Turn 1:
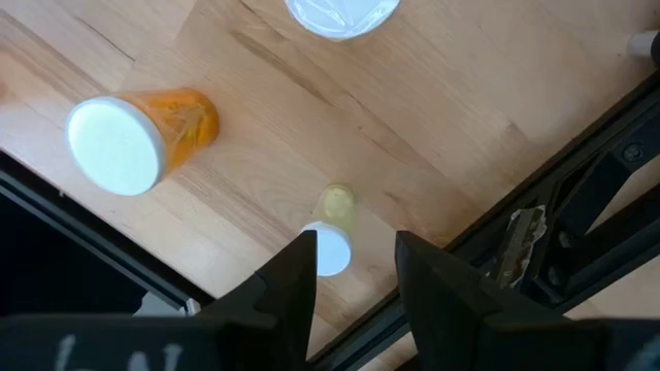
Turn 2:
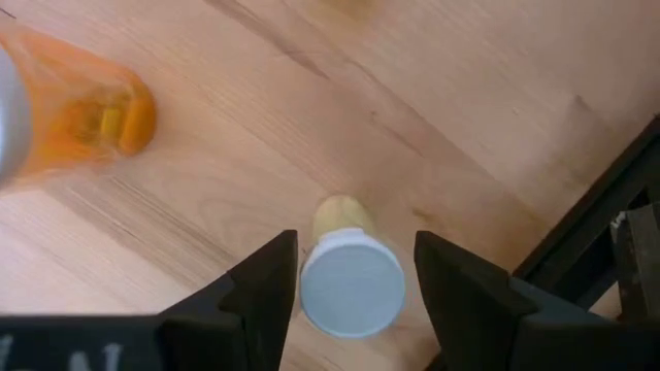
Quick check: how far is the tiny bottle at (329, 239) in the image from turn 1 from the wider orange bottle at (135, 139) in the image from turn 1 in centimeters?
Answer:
Around 9.3 cm.
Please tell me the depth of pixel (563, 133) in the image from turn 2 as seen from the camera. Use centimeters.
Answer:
Close to 13.6 cm.
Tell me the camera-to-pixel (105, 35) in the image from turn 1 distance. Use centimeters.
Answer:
That's 19.1 cm.
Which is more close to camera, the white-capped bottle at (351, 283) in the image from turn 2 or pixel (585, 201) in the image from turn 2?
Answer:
That would be the white-capped bottle at (351, 283) in the image from turn 2.
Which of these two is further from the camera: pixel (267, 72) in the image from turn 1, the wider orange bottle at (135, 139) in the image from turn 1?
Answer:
Farther: pixel (267, 72) in the image from turn 1
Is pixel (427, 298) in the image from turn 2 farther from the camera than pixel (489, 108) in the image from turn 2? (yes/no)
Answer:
No.
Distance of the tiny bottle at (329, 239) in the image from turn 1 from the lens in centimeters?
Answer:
Its depth is about 15.1 cm.
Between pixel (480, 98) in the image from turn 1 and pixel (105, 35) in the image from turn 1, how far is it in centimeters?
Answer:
roughly 21.5 cm
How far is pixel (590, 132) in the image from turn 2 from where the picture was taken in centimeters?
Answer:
Its depth is about 13.6 cm.
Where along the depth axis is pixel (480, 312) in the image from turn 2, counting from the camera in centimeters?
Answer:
Looks like 6.9 cm.
